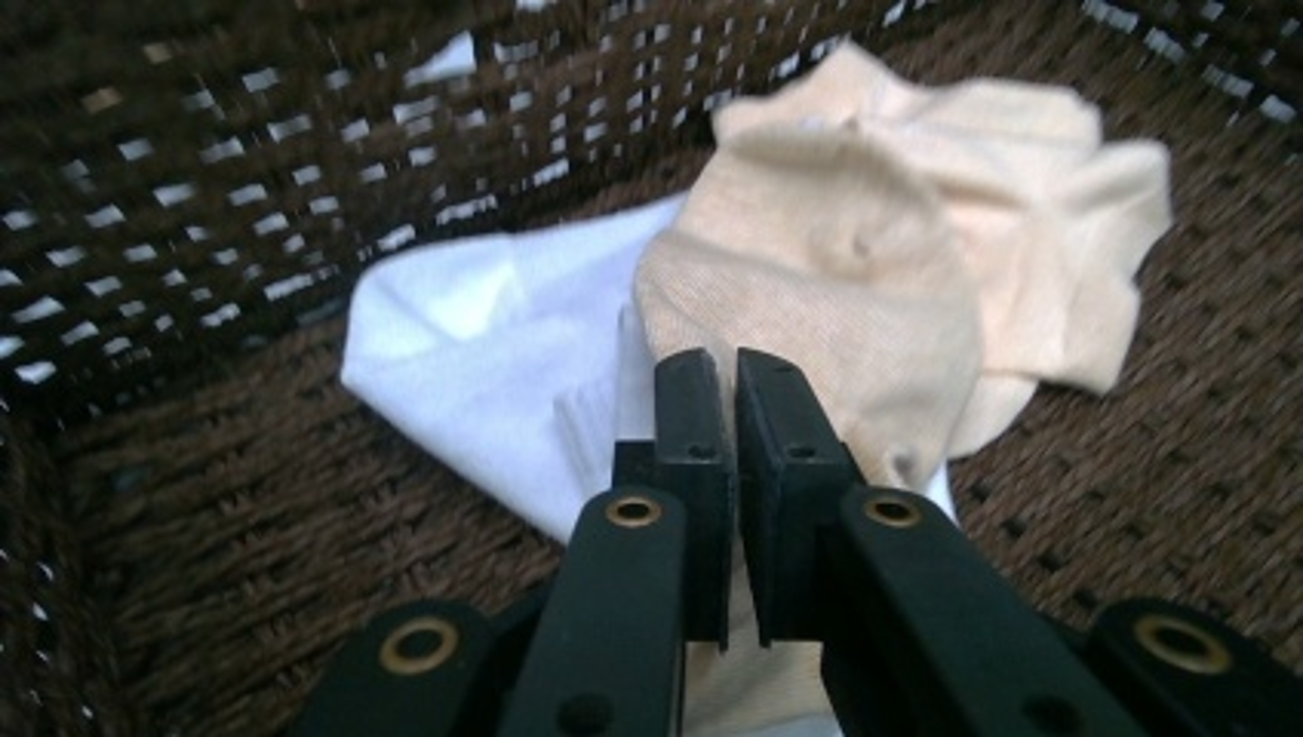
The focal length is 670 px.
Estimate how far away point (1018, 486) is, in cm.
16.7
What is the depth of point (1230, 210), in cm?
21.1
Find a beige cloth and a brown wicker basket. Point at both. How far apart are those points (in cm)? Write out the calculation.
Beige cloth: at (908, 241), depth ≈ 16.5 cm
Brown wicker basket: at (238, 155), depth ≈ 14.6 cm
Offset in the image plane ≈ 15.6 cm
Depth offset = 16.5 - 14.6 = 1.9 cm
Distance = sqrt(offset in the image plane^2 + depth offset^2) = sqrt(15.6^2 + 1.9^2) = 15.7 cm
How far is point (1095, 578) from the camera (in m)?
0.156
